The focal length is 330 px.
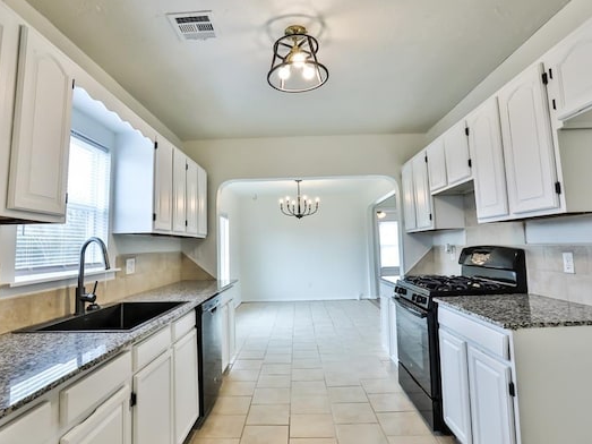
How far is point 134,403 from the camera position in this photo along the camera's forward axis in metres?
1.54

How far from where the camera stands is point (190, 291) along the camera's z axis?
2970mm

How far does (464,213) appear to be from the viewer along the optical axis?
10.8 ft

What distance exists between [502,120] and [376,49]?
938mm

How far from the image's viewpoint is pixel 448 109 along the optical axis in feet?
11.0

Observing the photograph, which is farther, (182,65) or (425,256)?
(425,256)

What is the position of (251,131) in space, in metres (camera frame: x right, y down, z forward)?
(-0.52, -1.04, 3.81)

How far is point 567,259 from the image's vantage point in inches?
81.3

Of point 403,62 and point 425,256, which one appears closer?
point 403,62

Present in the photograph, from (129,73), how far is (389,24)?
188 centimetres

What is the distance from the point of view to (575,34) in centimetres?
157

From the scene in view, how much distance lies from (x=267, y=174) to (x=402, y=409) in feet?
8.90

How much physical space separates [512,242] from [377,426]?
1.69m

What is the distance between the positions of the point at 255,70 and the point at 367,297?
6.48 metres

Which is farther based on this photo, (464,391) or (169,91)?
(169,91)

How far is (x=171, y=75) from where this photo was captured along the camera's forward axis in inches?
98.7

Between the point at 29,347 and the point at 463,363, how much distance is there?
220 centimetres

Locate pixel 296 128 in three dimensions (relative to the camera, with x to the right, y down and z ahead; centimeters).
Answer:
(-1, -106, 374)

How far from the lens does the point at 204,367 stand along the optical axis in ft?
8.20

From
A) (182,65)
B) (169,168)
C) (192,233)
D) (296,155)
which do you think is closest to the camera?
(182,65)

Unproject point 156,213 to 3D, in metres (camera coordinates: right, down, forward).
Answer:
(-1.12, -0.07, 2.63)

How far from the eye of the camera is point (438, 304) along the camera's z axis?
234 cm

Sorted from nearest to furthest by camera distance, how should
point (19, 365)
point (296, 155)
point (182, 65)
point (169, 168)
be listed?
point (19, 365) < point (182, 65) < point (169, 168) < point (296, 155)
